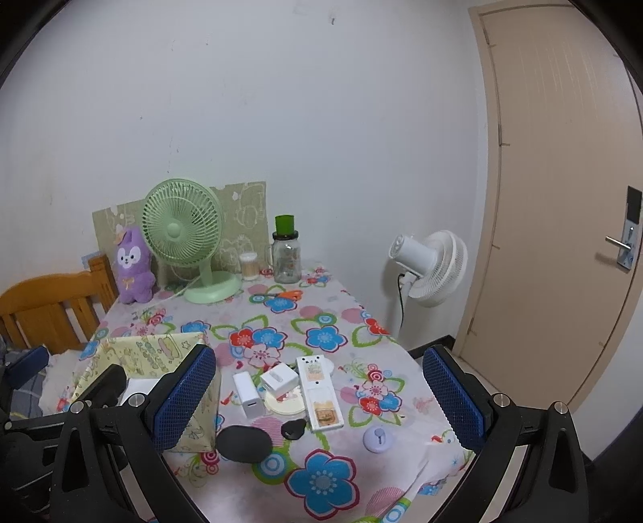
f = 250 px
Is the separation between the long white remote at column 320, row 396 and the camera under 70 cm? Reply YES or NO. YES
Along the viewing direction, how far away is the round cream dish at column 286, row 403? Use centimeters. around 32.4 cm
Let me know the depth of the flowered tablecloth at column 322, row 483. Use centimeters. around 21.4 cm
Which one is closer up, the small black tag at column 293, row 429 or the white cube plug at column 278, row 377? the small black tag
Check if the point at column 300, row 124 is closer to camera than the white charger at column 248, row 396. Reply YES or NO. NO
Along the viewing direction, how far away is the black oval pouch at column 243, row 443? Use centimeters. around 25.3 cm
